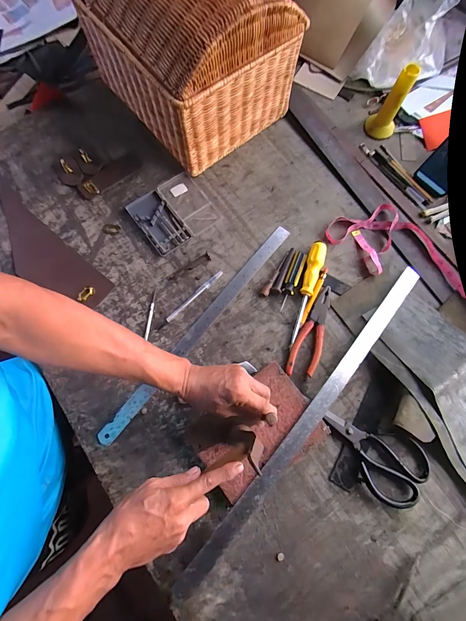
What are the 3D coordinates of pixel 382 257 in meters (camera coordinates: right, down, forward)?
(0.291, -0.103, 0.598)

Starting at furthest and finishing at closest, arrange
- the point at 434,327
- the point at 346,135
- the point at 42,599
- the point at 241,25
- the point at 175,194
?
the point at 346,135 > the point at 175,194 > the point at 434,327 > the point at 241,25 > the point at 42,599

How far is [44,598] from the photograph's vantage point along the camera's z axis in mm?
287

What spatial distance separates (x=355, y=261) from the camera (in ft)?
1.935

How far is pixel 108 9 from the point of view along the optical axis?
0.514 m

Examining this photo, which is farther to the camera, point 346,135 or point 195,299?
point 346,135

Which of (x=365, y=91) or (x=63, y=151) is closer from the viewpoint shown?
(x=63, y=151)

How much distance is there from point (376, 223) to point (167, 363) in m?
0.482

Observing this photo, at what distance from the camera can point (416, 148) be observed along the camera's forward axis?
0.675m

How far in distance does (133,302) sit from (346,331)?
38.2 cm

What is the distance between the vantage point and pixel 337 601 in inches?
17.22

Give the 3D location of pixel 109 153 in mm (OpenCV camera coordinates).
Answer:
(-254, -323, 634)

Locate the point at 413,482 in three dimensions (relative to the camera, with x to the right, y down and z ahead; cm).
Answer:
(27.9, 26.6, 47.7)

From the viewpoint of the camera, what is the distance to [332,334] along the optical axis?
54.5cm

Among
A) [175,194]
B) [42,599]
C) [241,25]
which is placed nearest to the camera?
[42,599]

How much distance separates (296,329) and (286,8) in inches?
19.71

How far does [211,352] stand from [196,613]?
363mm

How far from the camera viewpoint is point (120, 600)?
100.5 centimetres

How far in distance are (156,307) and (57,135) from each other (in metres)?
0.435

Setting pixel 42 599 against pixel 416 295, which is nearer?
pixel 42 599

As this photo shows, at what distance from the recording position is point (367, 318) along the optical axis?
1.793 feet

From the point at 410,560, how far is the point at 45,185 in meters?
0.901

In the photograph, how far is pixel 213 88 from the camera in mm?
486
